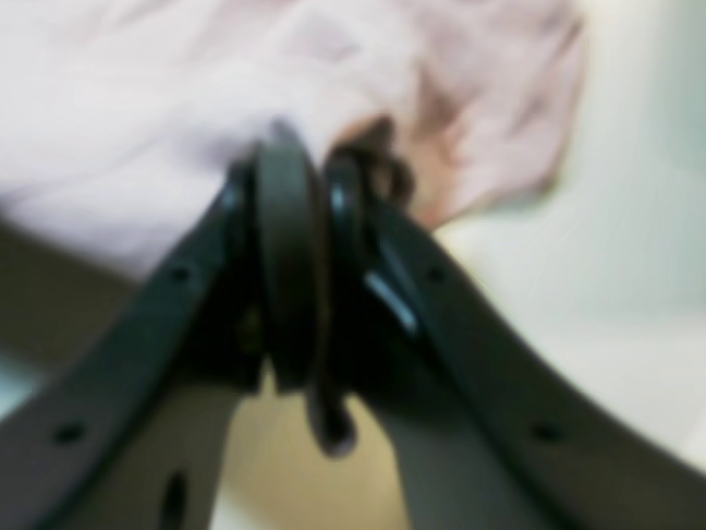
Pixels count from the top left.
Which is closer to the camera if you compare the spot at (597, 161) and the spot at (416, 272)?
the spot at (416, 272)
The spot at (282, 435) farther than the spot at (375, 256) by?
198 millimeters
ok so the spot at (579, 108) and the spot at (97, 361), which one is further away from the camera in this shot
the spot at (579, 108)
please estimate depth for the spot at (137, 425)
60 millimeters
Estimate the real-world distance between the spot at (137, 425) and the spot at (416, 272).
42 millimeters
